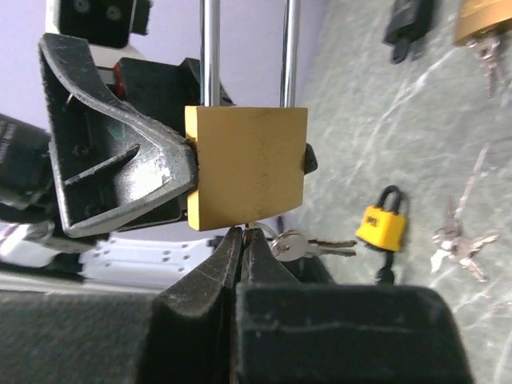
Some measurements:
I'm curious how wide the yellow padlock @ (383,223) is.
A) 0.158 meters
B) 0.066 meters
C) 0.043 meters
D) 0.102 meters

C) 0.043 meters

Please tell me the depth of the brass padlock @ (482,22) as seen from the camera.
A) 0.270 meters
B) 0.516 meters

A) 0.270 meters

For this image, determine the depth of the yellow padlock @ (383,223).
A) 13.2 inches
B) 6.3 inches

A) 13.2 inches

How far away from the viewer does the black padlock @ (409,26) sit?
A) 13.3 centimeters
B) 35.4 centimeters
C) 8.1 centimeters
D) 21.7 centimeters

B) 35.4 centimeters

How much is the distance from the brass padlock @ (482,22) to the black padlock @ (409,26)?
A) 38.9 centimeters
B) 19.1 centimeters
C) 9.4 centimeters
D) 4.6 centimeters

C) 9.4 centimeters

